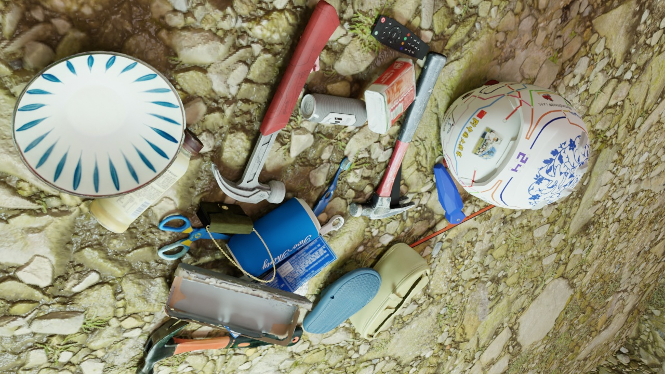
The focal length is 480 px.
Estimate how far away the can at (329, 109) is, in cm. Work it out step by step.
Edge pixels: (300, 105), (366, 115)
Real span ≈ 10.5 cm
Span in pixels = √((366 − 300)² + (115 − 105)²) = 67 px
Depth = focal length × real span ÷ span in pixels = 480 × 10.5 ÷ 67 = 75.2 cm
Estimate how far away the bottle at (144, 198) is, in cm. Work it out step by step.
Edge pixels: (99, 223), (202, 143)
Real span ≈ 17.2 cm
Span in pixels = √((202 − 99)² + (223 − 143)²) = 130 px
Depth = focal length × real span ÷ span in pixels = 480 × 17.2 ÷ 130 = 63.5 cm
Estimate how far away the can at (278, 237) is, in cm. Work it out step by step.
Edge pixels: (236, 260), (312, 210)
Real span ≈ 15.2 cm
Span in pixels = √((312 − 236)² + (260 − 210)²) = 91 px
Depth = focal length × real span ÷ span in pixels = 480 × 15.2 ÷ 91 = 80.2 cm
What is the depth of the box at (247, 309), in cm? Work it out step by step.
Edge pixels: (174, 273), (311, 309)
Real span ≈ 22.4 cm
Span in pixels = √((311 − 174)² + (309 − 273)²) = 142 px
Depth = focal length × real span ÷ span in pixels = 480 × 22.4 ÷ 142 = 75.7 cm
